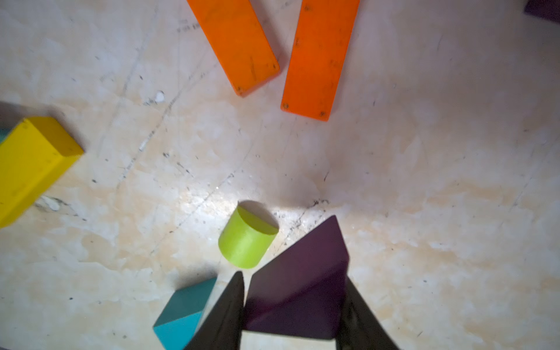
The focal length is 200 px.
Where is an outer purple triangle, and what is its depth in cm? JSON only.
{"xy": [298, 287], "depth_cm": 8.0}
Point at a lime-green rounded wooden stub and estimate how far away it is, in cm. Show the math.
Position in the image: (248, 236)
Edges: (224, 228), (265, 252)
Size in the image = √((265 − 224)² + (252 − 228)²) = 48 px
Real size ≈ 3.3 cm
Depth = focal length × real size / size in the image = 200 × 3.3 / 48 = 13.8 cm
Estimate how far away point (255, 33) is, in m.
0.11
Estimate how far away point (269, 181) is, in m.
0.14
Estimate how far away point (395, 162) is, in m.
0.14
